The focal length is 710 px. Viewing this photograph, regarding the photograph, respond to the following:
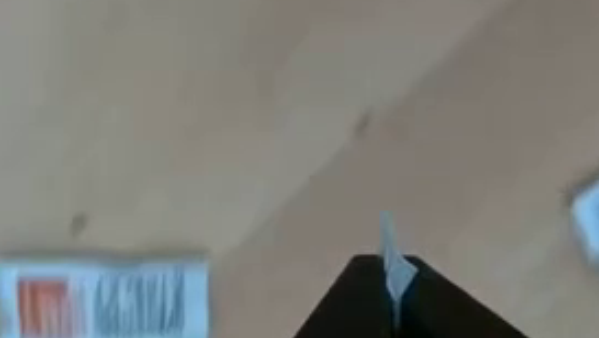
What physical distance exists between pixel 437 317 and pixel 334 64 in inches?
4.76

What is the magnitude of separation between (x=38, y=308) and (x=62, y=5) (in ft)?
0.28

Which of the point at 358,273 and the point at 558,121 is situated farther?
the point at 558,121

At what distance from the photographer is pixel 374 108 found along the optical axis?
0.20m

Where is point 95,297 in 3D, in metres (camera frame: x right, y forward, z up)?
(-0.058, 0.206, -0.037)

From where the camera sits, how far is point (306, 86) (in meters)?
0.20

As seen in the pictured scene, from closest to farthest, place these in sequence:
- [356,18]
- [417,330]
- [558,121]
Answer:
[417,330] < [356,18] < [558,121]

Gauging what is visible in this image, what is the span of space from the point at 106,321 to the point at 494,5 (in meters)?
0.14

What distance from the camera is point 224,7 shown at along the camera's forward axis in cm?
18.4

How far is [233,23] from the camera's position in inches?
7.31

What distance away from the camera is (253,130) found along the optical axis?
0.647ft

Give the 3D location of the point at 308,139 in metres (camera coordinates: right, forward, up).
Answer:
(0.003, 0.201, 0.008)

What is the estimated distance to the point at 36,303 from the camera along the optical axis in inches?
8.05

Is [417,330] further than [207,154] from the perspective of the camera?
No

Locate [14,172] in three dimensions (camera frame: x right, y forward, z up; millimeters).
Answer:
(-76, 191, -1)

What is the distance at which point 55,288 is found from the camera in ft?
0.67

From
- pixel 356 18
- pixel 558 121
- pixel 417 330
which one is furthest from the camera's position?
pixel 558 121

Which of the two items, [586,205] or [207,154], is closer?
[207,154]

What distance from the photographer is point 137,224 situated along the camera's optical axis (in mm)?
202

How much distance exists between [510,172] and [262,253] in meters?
0.08

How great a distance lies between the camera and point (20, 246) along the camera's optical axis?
0.20m

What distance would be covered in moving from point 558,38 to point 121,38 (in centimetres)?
12.1

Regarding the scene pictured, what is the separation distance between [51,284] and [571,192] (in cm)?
15.9
